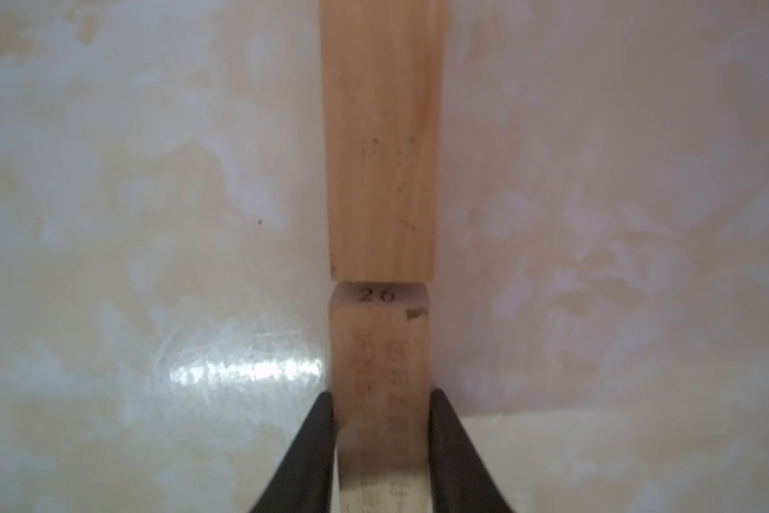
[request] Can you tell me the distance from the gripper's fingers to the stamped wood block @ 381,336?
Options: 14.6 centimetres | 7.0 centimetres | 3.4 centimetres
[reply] 3.4 centimetres
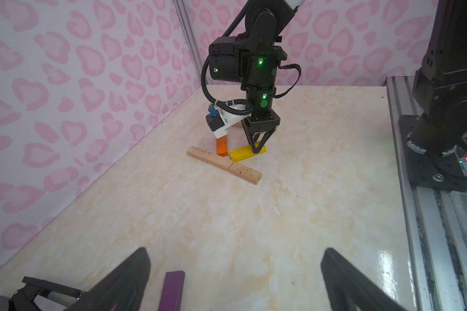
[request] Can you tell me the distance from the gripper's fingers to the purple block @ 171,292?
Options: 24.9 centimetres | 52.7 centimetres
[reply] 24.9 centimetres
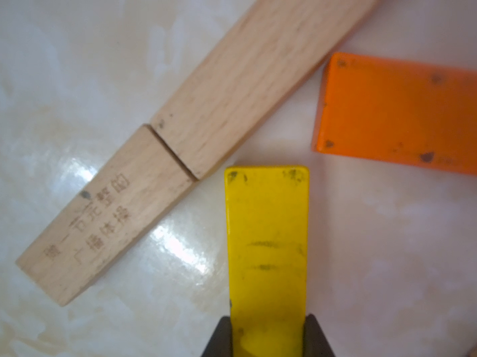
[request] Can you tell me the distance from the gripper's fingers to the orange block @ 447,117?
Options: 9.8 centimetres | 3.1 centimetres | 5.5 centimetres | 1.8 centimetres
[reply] 9.8 centimetres
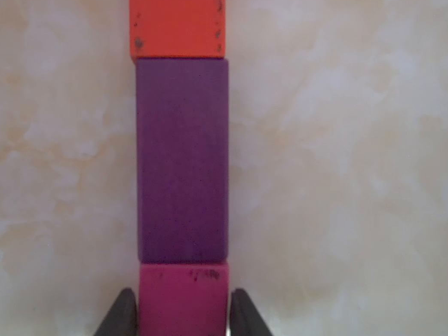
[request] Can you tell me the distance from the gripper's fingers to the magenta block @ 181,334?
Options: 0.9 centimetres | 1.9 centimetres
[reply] 0.9 centimetres
